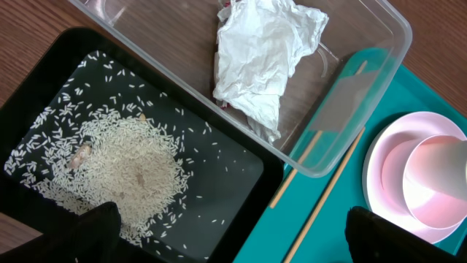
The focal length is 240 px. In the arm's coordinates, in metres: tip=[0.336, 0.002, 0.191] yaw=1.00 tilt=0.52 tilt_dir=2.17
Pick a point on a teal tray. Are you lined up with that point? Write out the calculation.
Teal tray: pixel (409, 97)
Spot straight below the gripper: (198, 162)
Offset right in the image: about 0.307 m
Offset up in the image: about 0.092 m
Image right, in the arm's axes = (cos(yaw), sin(yaw)) = (cos(1.00), sin(1.00)) = (0.540, 0.841)
Image up, in the arm's axes = (-sin(yaw), cos(yaw)) = (-0.841, 0.540)
Move = offset right * image right + offset up * image up = 0.307 * (0.540, 0.841) + 0.092 * (-0.841, 0.540) = (0.088, 0.308) m
Target = tip + move = (0.336, 0.002) + (0.088, 0.308) = (0.424, 0.310) m
Distance to move = sqrt(0.088^2 + 0.308^2) = 0.320 m
Lined up (within 0.02 m)? 0.320 >= 0.02, so no
